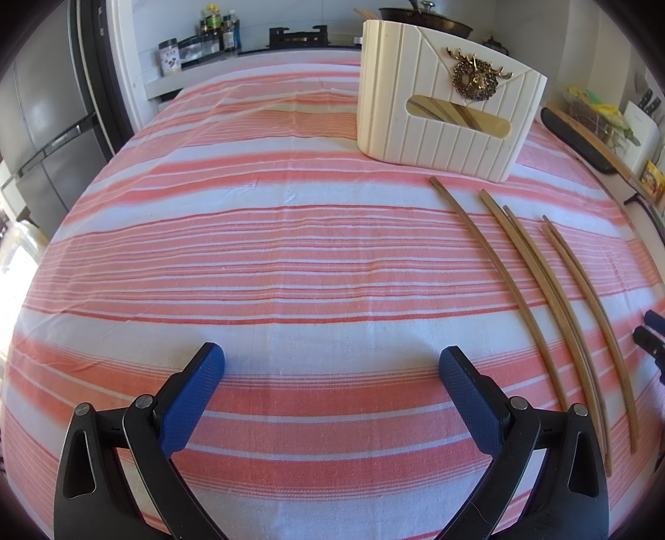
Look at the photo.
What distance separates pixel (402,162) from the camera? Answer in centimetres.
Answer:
About 20.0 centimetres.
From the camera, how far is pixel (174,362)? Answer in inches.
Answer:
Close to 4.1 inches.
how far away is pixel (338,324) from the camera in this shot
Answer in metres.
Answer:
It's 0.120 metres away.
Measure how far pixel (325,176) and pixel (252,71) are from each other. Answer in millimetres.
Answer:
They're about 473 millimetres apart.
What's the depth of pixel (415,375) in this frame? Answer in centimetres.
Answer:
I'd estimate 10.5 centimetres.
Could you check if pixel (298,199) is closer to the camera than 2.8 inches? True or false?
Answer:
false
